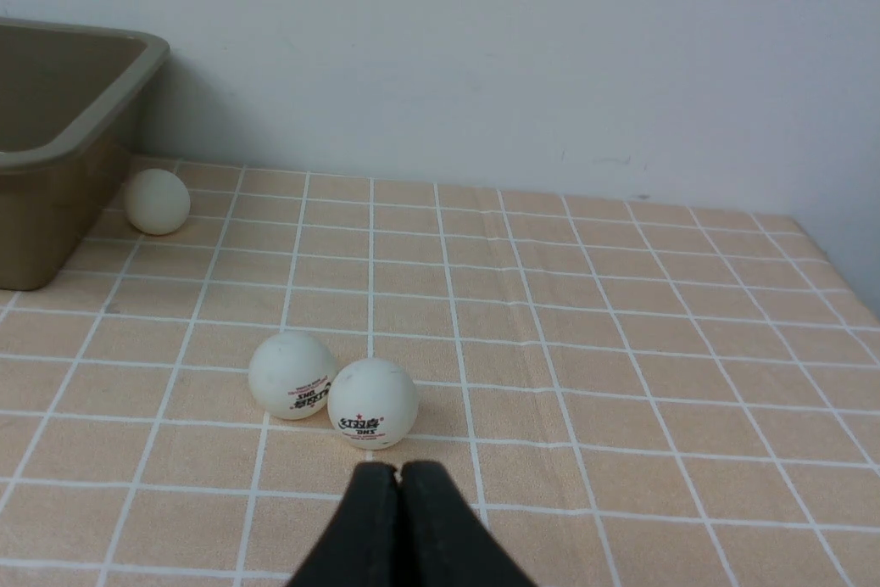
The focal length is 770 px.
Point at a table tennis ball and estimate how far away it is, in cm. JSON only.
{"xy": [155, 192], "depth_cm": 46.3}
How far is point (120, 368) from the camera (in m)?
0.374
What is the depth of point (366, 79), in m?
0.546
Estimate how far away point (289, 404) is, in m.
0.333
